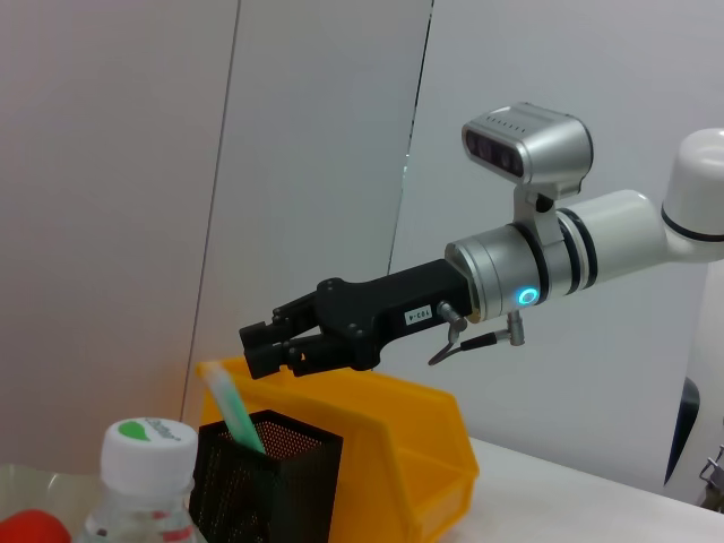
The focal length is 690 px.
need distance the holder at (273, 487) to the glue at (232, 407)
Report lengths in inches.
2.5 in.
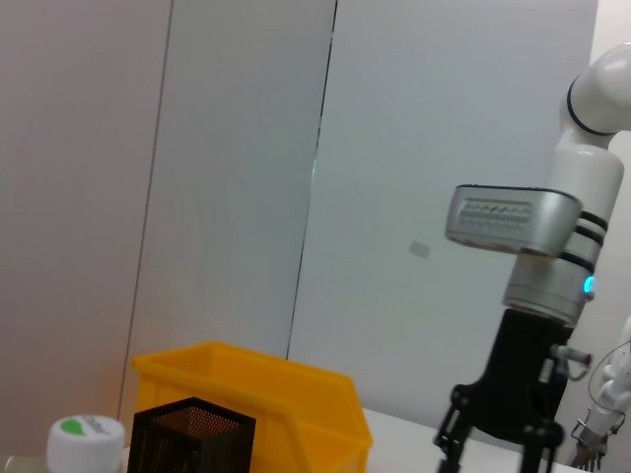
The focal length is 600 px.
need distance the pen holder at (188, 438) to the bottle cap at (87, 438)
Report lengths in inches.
8.0 in.
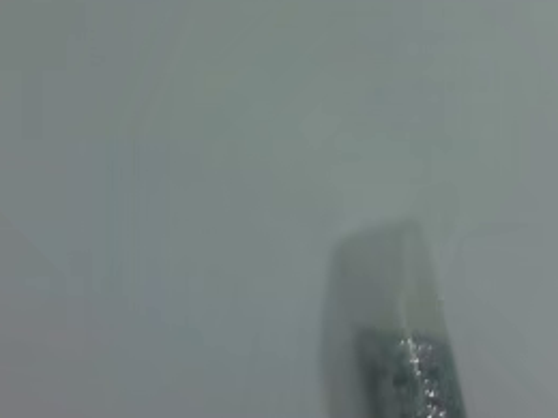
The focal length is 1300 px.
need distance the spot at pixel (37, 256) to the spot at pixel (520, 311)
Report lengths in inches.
3.2 in.
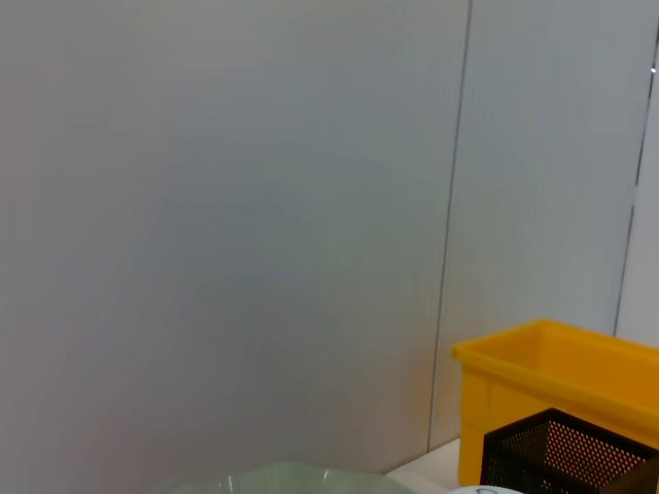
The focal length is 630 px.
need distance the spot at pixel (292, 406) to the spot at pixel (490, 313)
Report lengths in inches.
9.6 in.
